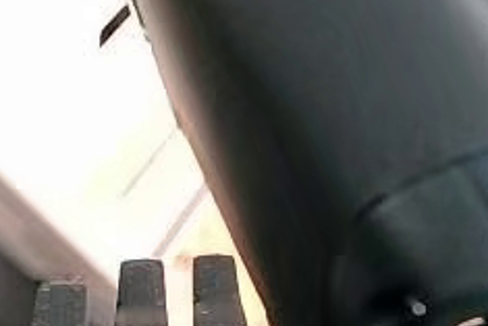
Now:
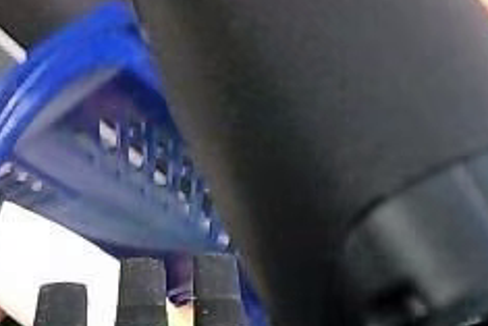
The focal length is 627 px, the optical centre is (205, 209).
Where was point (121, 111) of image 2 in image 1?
out of view
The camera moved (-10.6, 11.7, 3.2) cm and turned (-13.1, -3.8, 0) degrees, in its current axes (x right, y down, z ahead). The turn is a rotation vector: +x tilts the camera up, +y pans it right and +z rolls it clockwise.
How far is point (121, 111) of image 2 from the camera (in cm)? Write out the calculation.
In image 1: out of view, so can't triangulate
Depth ≈ 40.6 cm
